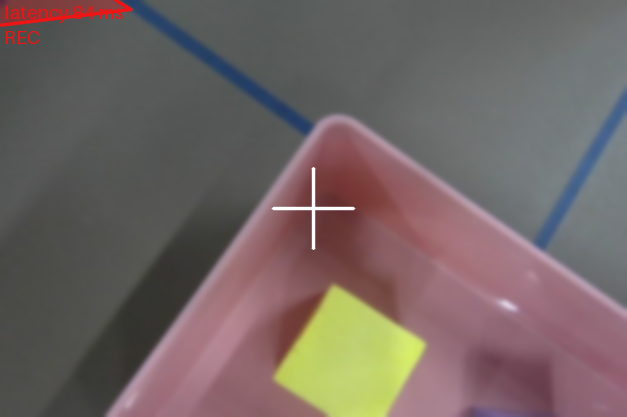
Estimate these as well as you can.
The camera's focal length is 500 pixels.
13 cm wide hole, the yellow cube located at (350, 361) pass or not yes
